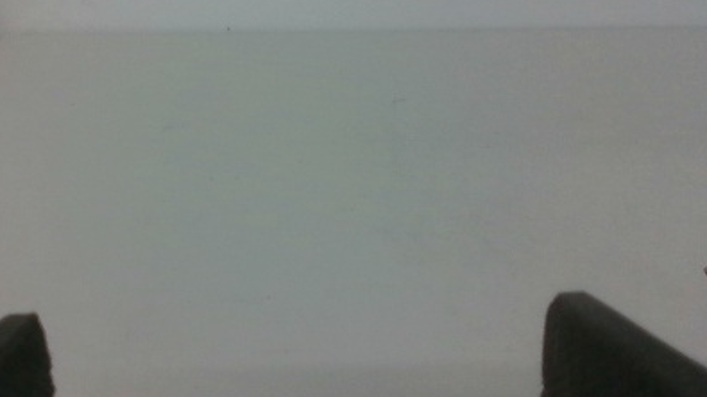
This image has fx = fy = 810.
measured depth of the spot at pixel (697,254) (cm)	39.2
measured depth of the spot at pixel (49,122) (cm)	48.7
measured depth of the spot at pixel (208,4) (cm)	60.4
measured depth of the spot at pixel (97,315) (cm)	34.0
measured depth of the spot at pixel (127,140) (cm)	46.9
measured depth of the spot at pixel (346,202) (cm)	41.9
